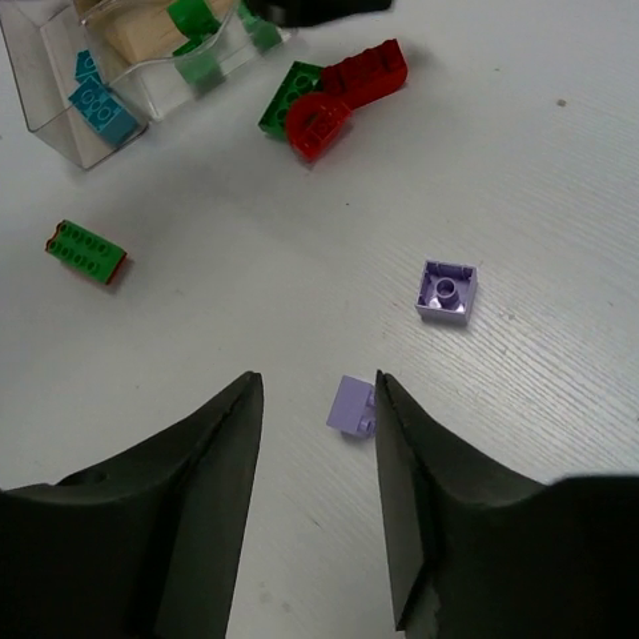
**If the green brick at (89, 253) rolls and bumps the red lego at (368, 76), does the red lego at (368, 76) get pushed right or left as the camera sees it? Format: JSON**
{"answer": "right"}

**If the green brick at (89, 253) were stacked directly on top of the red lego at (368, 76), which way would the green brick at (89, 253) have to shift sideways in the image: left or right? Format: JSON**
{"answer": "right"}

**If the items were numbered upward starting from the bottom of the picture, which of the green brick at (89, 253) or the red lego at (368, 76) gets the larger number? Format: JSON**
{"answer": "the red lego"}

